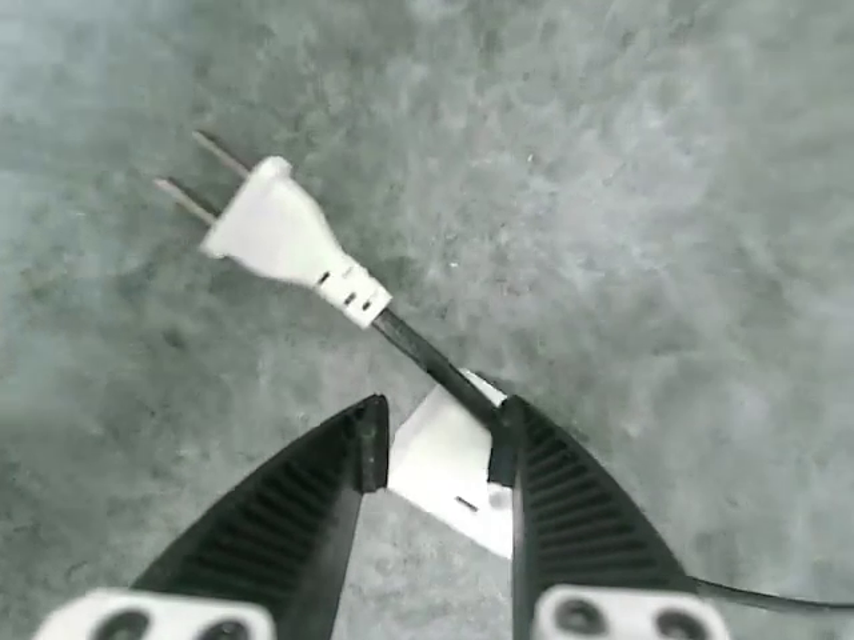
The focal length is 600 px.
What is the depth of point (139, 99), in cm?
12.6
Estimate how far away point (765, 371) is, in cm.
15.2
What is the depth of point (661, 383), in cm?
15.3
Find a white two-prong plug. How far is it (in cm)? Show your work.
Position in the image: (271, 230)
Edge pixels: (257, 275), (299, 185)
Span in the image = √((299 - 257)² + (275 - 185)²) = 99 px
True span ≈ 2.1 cm
Distance from the camera = focal length × true span / span in the image = 600 × 2.1 / 99 = 12.7 cm
